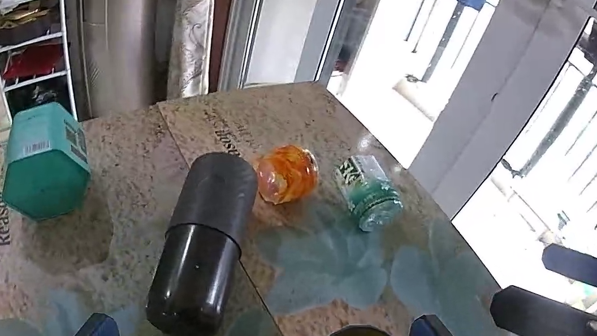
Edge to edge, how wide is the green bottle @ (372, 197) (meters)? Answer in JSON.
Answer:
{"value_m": 0.060}
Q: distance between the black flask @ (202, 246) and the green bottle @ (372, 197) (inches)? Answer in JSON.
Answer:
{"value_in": 8.2}
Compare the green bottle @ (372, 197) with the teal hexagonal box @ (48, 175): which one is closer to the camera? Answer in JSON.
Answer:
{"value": "teal hexagonal box"}
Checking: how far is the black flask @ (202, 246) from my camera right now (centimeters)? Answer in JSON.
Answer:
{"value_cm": 29.2}
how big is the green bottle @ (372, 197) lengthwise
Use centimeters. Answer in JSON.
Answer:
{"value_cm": 9.5}
